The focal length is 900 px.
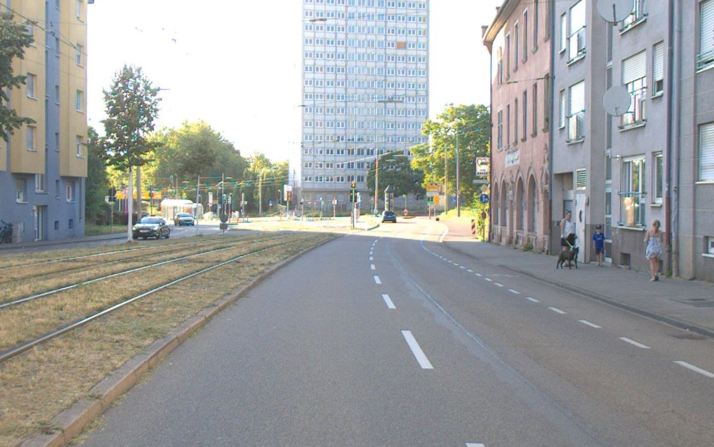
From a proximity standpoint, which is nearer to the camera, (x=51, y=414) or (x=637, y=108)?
(x=51, y=414)

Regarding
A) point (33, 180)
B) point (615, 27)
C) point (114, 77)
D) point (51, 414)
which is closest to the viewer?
point (51, 414)

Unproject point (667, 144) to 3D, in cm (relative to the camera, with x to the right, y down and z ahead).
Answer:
(787, -190, 2331)

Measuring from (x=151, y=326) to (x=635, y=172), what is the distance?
62.8 ft

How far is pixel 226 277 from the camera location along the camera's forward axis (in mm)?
19086

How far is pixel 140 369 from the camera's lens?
26.8 ft

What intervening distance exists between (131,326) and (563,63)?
26.4m

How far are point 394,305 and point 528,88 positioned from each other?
28.0m

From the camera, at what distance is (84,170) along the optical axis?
5763 cm

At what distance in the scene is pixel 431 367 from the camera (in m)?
9.24

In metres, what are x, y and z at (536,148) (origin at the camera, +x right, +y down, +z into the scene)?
(7.77, -3.09, 39.60)

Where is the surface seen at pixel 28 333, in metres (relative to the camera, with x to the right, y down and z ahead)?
(-3.63, 1.16, 9.81)

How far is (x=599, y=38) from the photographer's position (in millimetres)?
30258

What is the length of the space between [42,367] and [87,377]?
2.20 ft

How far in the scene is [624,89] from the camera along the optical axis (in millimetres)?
25467

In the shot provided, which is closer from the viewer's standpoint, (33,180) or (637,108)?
(637,108)

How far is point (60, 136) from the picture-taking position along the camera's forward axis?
181 feet

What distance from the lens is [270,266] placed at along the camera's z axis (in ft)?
84.5

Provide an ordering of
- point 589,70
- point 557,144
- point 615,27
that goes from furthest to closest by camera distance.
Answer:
1. point 557,144
2. point 589,70
3. point 615,27

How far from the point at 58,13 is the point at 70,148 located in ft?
26.1

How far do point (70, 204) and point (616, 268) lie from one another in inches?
1575

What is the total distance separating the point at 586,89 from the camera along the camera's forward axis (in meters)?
31.0

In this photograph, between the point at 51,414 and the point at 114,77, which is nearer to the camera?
the point at 51,414
